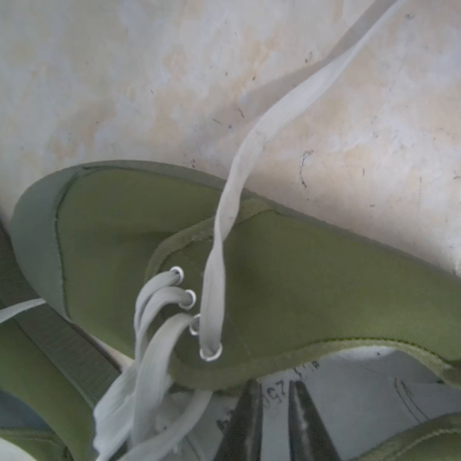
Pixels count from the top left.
The gripper's remaining advance to be level with the shoe at [22, 383] is five centimetres.
Centering the tool tip on the shoe at [22, 383] calls for a sideways translation of sixteen centimetres to the left.
